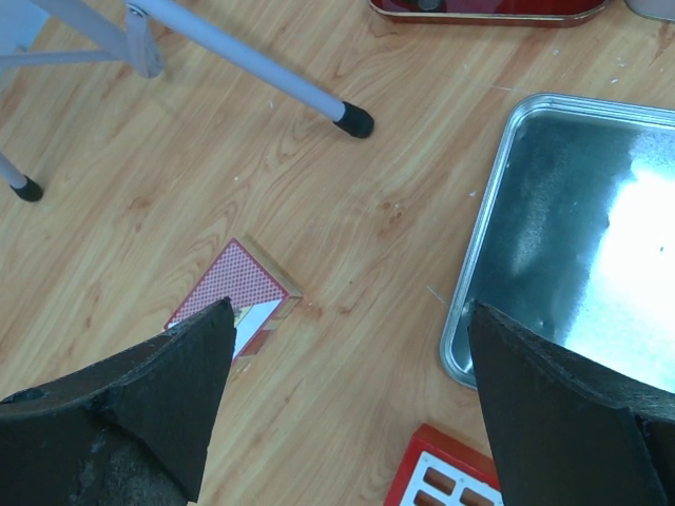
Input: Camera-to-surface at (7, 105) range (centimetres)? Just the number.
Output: 48
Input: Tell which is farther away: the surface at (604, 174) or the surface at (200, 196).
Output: surface at (200, 196)
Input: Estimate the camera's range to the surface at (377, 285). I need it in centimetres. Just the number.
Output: 31
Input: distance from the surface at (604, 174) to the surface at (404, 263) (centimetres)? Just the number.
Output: 13
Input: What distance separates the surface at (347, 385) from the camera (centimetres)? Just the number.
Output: 31
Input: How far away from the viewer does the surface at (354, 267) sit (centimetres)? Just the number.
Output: 32
